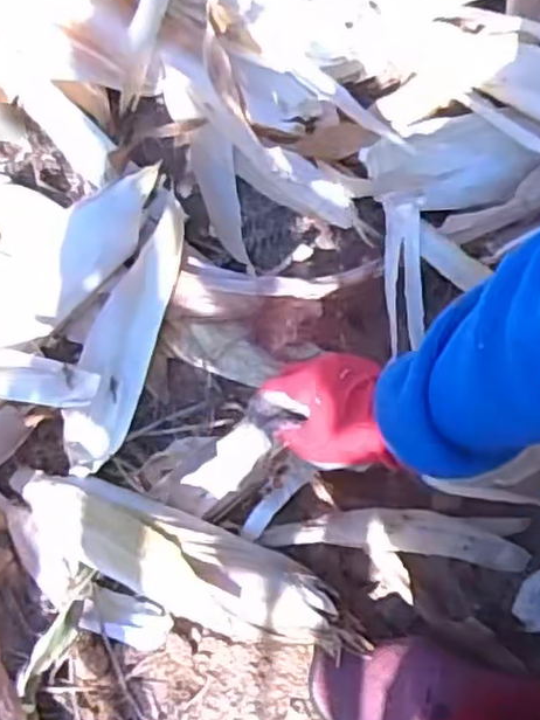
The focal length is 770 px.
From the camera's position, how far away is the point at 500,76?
72.0 cm

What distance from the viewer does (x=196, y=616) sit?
59.5 cm

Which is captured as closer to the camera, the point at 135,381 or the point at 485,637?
the point at 485,637

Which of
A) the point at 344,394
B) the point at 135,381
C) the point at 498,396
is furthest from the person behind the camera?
the point at 135,381

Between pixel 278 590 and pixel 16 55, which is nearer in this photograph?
pixel 278 590

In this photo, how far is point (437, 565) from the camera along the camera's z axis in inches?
24.91

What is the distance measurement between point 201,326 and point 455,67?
334mm

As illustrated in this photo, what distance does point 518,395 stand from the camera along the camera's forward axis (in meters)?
0.403

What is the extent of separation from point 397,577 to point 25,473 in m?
0.331

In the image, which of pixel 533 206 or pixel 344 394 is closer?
pixel 344 394

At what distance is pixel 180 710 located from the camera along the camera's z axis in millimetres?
609

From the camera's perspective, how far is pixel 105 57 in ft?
2.558

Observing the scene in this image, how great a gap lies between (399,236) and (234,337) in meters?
0.162

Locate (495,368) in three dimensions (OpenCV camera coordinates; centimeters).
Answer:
(11.8, 0.6, 41.1)

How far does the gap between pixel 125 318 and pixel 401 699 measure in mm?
386

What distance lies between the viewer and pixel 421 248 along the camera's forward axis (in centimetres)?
65.9

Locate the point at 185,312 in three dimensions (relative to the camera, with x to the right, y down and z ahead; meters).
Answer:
(-0.076, -0.041, 0.699)

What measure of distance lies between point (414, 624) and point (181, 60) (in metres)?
0.539

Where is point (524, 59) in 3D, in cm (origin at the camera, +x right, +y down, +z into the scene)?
(21.8, -25.6, 70.5)

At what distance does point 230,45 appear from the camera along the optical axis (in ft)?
2.550

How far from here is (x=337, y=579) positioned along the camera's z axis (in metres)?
0.628

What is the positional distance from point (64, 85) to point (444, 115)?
1.191ft

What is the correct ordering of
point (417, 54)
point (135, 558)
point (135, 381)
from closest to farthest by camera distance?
point (135, 558)
point (135, 381)
point (417, 54)
